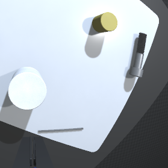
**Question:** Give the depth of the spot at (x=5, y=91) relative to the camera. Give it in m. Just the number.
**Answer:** 0.235

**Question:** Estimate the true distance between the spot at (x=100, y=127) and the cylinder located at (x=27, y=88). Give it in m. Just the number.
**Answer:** 0.175

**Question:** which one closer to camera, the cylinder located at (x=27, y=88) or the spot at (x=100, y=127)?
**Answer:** cylinder located at (x=27, y=88)

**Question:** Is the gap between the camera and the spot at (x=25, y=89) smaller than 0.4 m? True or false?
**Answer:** true

